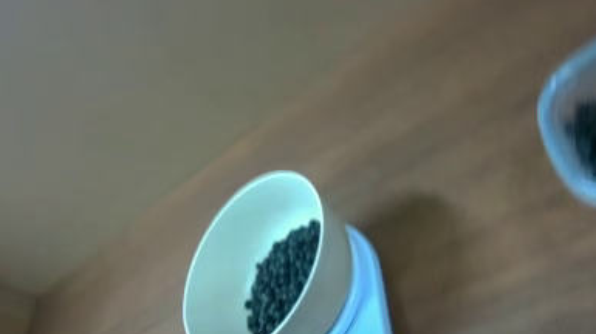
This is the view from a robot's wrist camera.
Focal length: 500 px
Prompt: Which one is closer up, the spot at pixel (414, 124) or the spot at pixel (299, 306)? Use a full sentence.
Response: Out of the spot at pixel (414, 124) and the spot at pixel (299, 306), closest to the camera is the spot at pixel (299, 306).

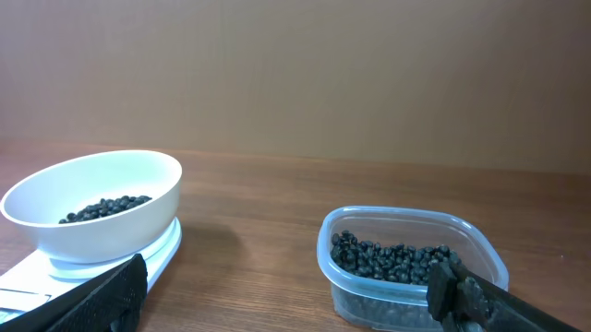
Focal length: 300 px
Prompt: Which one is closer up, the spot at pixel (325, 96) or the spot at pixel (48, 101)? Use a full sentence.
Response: Out of the spot at pixel (325, 96) and the spot at pixel (48, 101), closest to the camera is the spot at pixel (325, 96).

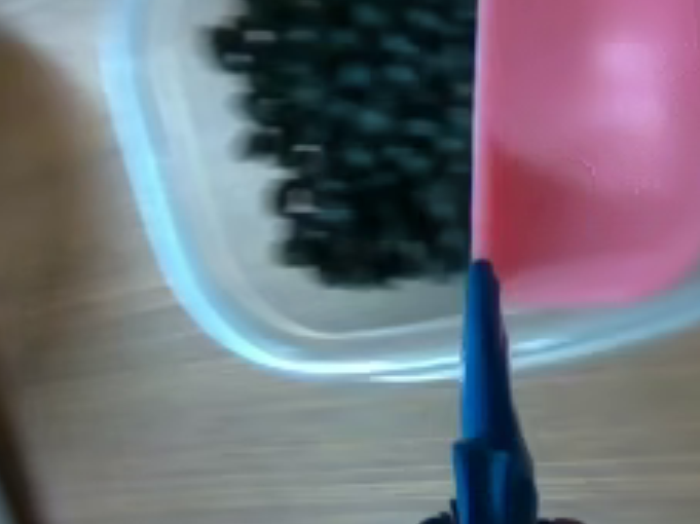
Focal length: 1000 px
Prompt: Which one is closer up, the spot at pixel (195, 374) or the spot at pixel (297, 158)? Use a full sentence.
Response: Out of the spot at pixel (195, 374) and the spot at pixel (297, 158), closest to the camera is the spot at pixel (297, 158).

